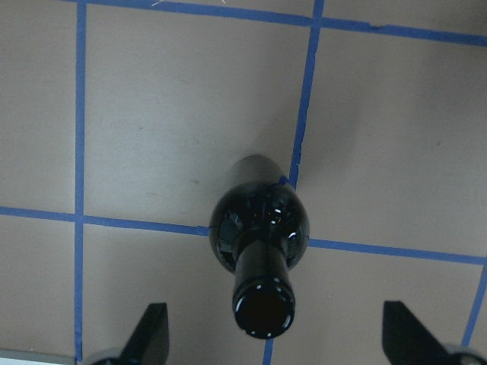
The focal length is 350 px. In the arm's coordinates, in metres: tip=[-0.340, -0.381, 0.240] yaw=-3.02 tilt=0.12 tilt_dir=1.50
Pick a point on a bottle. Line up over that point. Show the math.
Bottle: pixel (259, 227)
Where the gripper would land: (272, 309)
Offset right in the picture ≈ -0.005 m
Offset up in the picture ≈ 0.018 m
Picture right, in the arm's axes = (cos(yaw), sin(yaw)) = (cos(-3.02), sin(-3.02)) = (-0.993, -0.121)
Picture up, in the arm's axes = (-sin(yaw), cos(yaw)) = (0.121, -0.993)
Move = offset right * picture right + offset up * picture up = -0.005 * (-0.993, -0.121) + 0.018 * (0.121, -0.993) = (0.007, -0.017) m
Goal = tip + move = (-0.340, -0.381) + (0.007, -0.017) = (-0.333, -0.398) m
Length of the move = sqrt(0.007^2 + (-0.017)^2) = 0.018 m
Lined up to begin with (within 0.02 m)? 0.018 < 0.02, so yes
